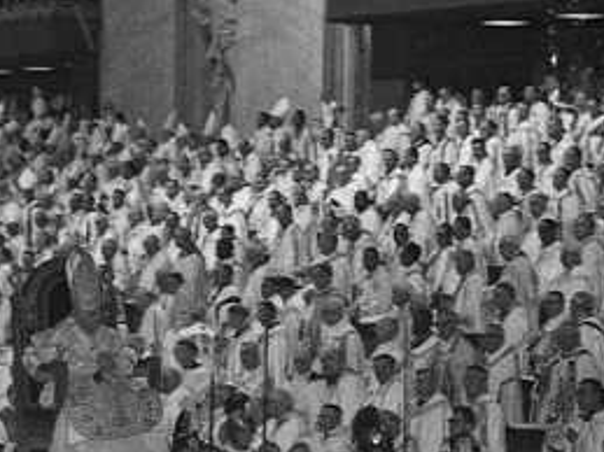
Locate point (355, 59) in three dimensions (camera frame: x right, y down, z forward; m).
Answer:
(0.58, -1.80, 27.09)

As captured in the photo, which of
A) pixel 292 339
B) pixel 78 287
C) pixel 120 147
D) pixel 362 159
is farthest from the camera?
pixel 120 147

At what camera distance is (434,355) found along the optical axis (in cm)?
1739

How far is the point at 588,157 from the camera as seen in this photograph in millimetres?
20616

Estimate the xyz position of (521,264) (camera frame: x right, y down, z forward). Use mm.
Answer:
(1620, 285, 18564)

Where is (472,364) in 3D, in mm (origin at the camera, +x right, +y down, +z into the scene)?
(1151, 939, 16971)

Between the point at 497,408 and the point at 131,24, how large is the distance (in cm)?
1472

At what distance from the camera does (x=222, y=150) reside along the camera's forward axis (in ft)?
82.0

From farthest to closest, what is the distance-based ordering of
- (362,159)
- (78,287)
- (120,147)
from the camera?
(120,147) > (362,159) > (78,287)

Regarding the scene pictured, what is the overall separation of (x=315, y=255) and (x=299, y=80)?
21.6 ft

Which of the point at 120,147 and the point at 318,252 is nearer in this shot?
the point at 318,252

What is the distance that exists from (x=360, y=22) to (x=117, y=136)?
10.9 ft

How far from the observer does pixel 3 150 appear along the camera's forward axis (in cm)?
2881

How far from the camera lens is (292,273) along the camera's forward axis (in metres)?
20.7

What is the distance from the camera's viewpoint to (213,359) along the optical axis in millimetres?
18419

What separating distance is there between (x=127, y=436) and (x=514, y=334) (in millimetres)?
3522

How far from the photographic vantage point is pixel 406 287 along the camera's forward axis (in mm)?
18606

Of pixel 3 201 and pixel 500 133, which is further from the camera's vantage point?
pixel 3 201

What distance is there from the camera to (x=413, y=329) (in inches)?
715

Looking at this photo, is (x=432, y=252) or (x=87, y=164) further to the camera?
(x=87, y=164)

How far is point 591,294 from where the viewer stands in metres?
17.3

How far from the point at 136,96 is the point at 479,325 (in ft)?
41.9

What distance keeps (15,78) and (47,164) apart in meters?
9.16
